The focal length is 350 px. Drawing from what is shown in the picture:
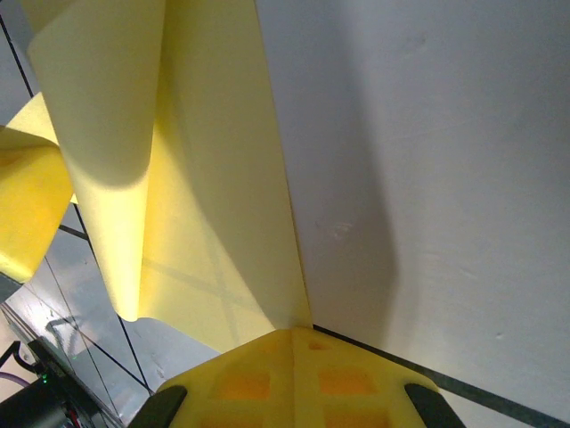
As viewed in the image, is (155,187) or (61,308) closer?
(155,187)

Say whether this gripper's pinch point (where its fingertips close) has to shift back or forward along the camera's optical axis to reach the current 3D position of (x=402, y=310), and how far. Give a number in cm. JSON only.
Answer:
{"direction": "back", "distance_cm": 2.5}

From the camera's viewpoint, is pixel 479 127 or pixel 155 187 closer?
pixel 479 127

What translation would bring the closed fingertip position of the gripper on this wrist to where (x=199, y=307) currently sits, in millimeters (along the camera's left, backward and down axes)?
(31, -29, -3)

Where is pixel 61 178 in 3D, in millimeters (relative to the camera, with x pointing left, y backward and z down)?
(71, -111, -12)

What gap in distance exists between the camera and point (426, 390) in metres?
0.061

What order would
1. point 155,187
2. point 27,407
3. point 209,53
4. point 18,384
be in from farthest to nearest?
point 18,384 > point 27,407 > point 155,187 > point 209,53

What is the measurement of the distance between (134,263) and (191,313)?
0.092 ft

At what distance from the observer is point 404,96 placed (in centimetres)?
5.2

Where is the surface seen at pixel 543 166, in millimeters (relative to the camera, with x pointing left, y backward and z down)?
(-33, -45, -7)

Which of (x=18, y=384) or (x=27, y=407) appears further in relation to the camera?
(x=18, y=384)

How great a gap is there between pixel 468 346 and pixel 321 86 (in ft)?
0.171

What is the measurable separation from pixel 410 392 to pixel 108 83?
8.4 centimetres

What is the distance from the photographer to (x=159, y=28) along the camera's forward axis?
0.240ft

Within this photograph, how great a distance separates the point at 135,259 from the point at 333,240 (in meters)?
0.075

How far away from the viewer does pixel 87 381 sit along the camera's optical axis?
0.341 m

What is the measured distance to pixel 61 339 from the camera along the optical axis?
13.39 inches

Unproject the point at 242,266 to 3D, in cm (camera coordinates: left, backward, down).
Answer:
(1.1, -9.5, 1.3)

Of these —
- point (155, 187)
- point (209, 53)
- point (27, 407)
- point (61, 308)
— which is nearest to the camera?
point (209, 53)

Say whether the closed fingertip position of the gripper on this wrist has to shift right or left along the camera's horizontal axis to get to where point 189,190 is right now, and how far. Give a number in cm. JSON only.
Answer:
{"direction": "left", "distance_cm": 2.8}

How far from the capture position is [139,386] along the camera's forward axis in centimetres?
22.1

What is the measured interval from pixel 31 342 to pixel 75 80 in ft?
1.771

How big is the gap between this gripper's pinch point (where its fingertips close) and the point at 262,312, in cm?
1.3

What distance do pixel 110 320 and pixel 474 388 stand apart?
0.195 metres

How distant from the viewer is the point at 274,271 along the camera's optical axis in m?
0.088

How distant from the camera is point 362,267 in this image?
70 mm

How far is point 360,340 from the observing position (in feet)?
0.257
